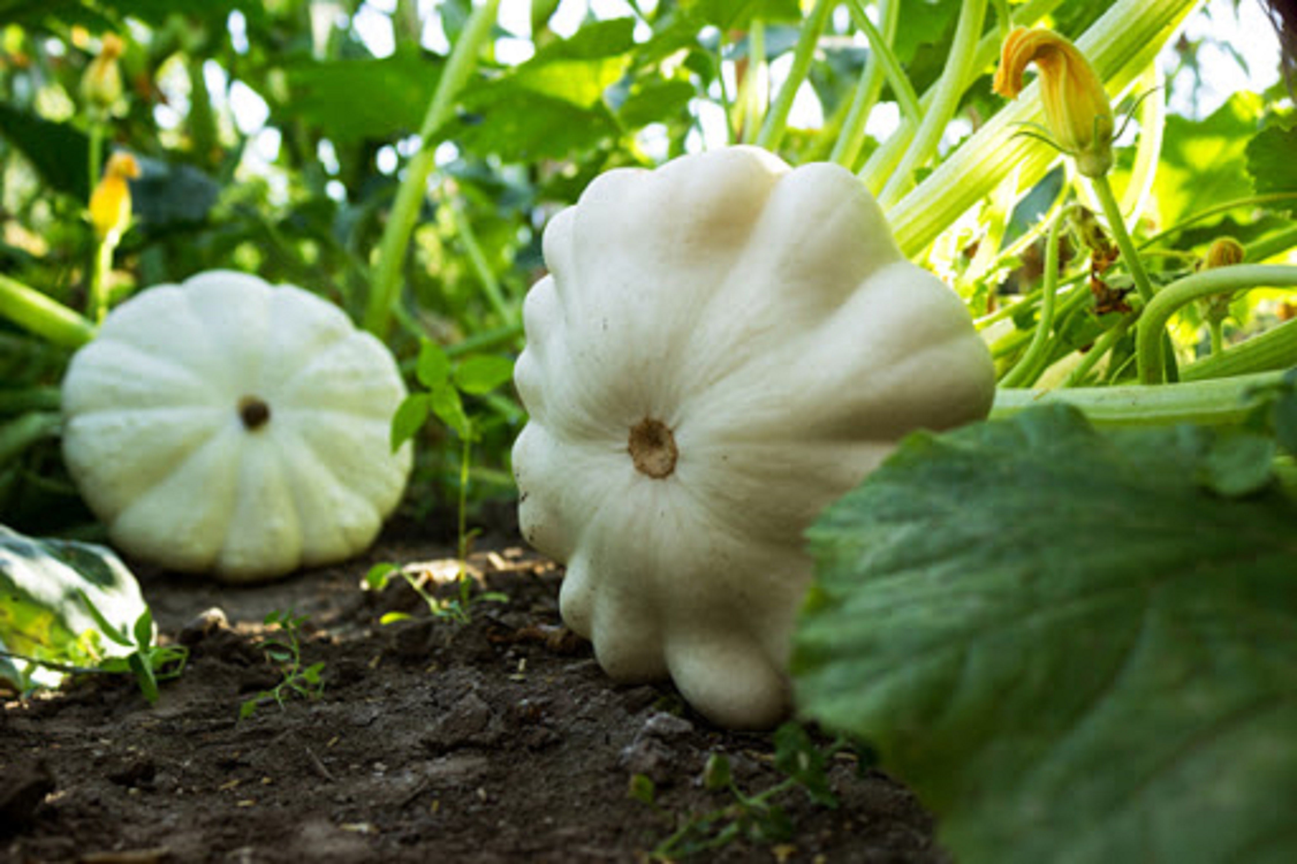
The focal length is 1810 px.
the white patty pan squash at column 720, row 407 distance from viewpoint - 64.8 cm
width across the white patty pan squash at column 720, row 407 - 19.6 cm
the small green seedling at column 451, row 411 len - 10.6 cm
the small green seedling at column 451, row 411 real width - 5.1 cm
